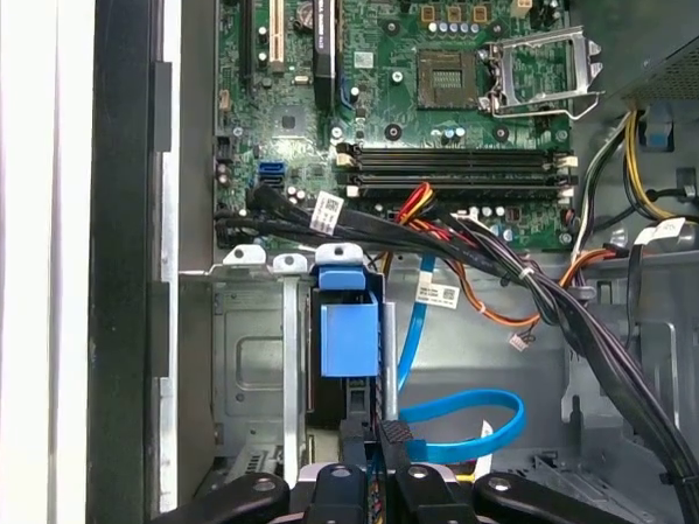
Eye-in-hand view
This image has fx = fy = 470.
The depth of the surface at (18,79) is 0.322 m.
The surface at (18,79) lies at a distance from the surface at (1,209) of about 0.093 m.
The z-distance from the camera to the surface at (337,120) is 0.316 m.
The camera sees the surface at (631,113) at a depth of 0.317 m.
Between the surface at (668,441) and the surface at (209,42), the nearer to the camera turns out to be the surface at (668,441).
In this image, the depth of the surface at (1,209) is roughly 0.317 m.
The surface at (631,26) is at a depth of 0.273 m.
